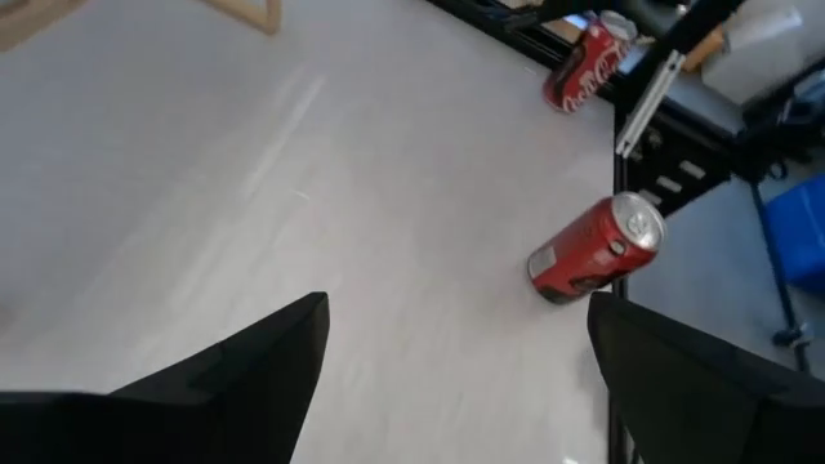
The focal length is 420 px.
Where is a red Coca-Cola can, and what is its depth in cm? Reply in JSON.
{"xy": [600, 52], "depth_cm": 51.4}
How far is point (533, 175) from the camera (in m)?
0.51
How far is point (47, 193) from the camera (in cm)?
30.8
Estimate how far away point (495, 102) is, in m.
0.55
